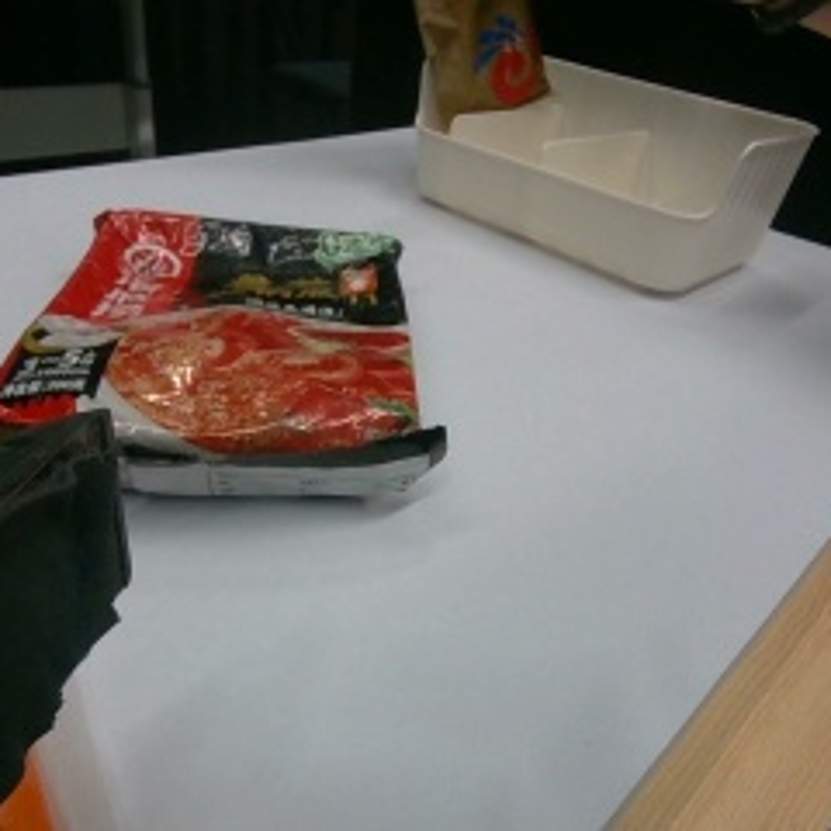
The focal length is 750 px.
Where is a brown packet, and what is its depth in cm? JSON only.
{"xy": [483, 43], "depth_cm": 50.6}
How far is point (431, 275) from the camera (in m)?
0.430
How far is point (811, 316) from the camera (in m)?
0.451
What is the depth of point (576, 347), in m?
0.375
